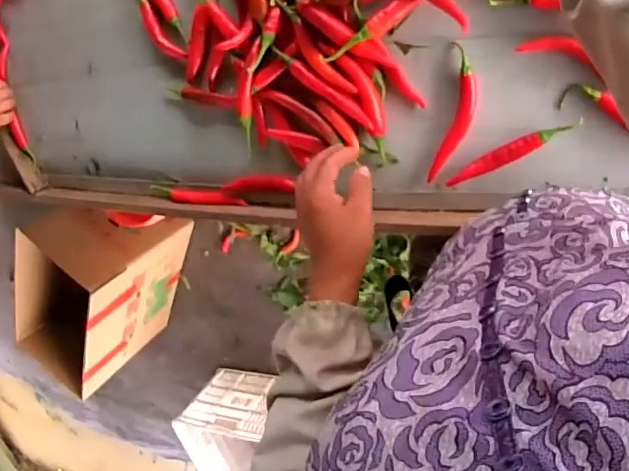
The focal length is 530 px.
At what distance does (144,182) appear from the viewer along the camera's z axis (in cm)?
79.7

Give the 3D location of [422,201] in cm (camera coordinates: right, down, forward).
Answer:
(12.5, -3.9, 61.1)

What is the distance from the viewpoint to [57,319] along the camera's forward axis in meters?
1.59

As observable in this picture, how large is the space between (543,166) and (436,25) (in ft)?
0.64

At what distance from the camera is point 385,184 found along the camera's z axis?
62.1 centimetres

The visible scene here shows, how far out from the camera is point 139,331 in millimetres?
1735

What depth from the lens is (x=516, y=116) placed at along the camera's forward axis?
532 mm

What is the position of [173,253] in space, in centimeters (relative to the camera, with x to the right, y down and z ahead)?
(-45.5, 6.9, 167.9)

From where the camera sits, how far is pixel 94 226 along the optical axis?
152.6 cm

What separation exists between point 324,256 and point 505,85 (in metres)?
0.26

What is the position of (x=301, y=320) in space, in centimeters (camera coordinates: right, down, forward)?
(-1.3, 7.7, 48.3)

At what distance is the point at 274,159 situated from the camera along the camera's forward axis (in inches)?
26.52

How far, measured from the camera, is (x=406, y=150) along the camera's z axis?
59.3 cm

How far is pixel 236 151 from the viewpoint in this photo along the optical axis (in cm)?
70.4
